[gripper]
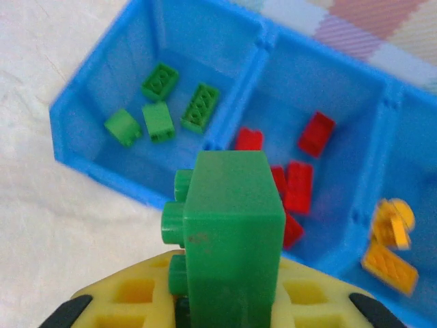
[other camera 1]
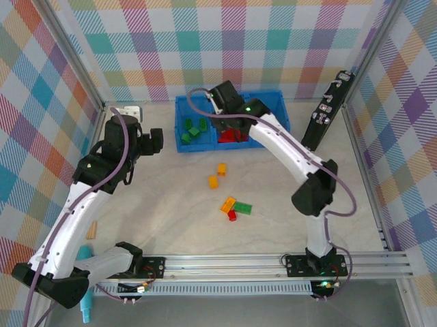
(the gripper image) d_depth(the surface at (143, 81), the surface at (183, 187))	298 millimetres
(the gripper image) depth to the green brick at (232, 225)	55 millimetres
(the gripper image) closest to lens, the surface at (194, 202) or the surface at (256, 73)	The surface at (194, 202)
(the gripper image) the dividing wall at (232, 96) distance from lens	269 millimetres
